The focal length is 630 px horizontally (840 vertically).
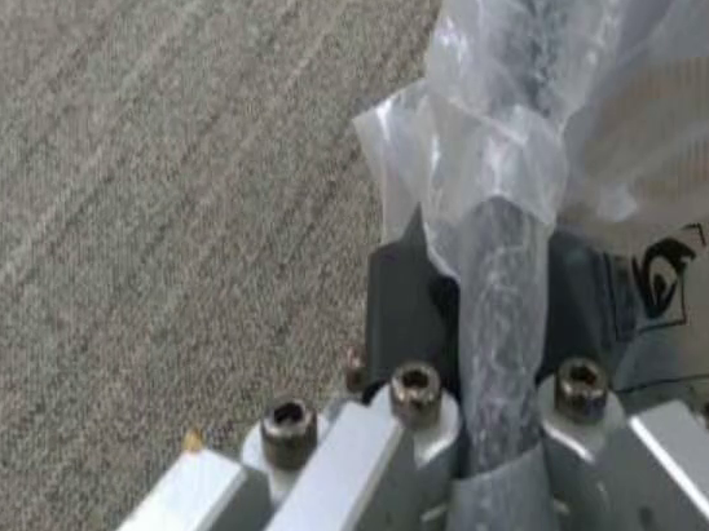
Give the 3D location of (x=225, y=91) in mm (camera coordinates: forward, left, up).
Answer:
(506, 101, 104)

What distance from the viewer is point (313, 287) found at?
1.439 feet

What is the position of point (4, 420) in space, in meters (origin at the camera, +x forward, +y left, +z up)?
(0.406, 0.215, -0.072)

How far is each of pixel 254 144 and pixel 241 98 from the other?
0.036m

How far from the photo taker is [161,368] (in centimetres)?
41.8

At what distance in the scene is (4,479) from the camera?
1.285 ft

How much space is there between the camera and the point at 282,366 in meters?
0.417

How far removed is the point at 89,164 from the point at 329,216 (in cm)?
18.1

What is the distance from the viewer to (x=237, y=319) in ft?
1.411

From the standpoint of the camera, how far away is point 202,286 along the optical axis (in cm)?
44.0

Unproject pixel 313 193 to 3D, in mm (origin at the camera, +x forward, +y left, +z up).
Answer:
(468, 29, 40)

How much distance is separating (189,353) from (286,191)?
11.2 centimetres

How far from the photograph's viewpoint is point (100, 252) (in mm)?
452

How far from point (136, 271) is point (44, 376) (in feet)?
0.245

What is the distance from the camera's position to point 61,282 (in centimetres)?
44.3

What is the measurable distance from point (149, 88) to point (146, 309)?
0.487ft

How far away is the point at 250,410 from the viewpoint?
406 millimetres

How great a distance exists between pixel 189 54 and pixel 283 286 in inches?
7.24
